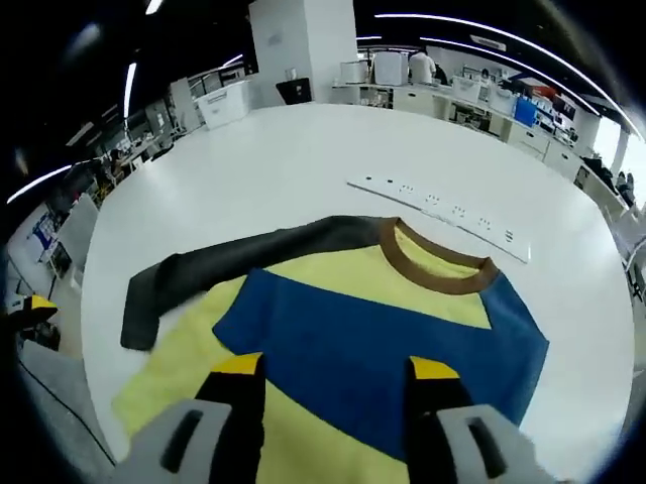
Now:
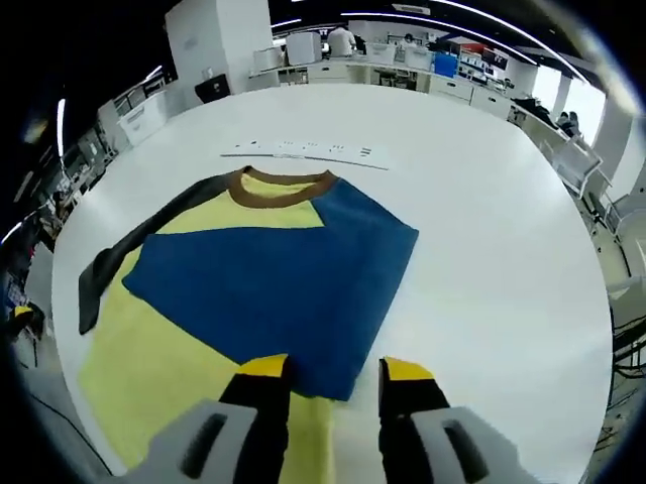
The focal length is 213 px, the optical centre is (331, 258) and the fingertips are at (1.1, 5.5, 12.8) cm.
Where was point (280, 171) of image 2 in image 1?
[437, 240]
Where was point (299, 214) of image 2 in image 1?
[468, 308]
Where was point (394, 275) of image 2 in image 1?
[532, 385]
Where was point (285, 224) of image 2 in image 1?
[455, 317]
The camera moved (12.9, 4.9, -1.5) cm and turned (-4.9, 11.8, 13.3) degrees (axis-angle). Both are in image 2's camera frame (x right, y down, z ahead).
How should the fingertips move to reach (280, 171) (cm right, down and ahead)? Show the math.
In image 1: (437, 240)
Lens distortion: too large to triangulate
Depth by eye: about 25.7 cm
Right of the camera: about -6.8 cm
Down from the camera: about -11.4 cm
From the fingertips = (right, down, depth) - fingertips = (-6.8, -11.4, 25.7) - (1.1, 5.5, 12.8) = (-7.9, -16.9, 12.9) cm
If I closed now, would that point be between the fingertips? no
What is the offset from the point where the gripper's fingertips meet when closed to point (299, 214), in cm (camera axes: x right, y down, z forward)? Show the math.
In image 1: (468, 308)
Lens distortion: too large to triangulate
Depth by eye: about 20.4 cm
Right of the camera: about -3.2 cm
Down from the camera: about -4.4 cm
From the fingertips = (right, down, depth) - fingertips = (-3.2, -4.4, 20.4) - (1.1, 5.5, 12.8) = (-4.3, -9.9, 7.6) cm
If I closed now, would that point be between the fingertips? no
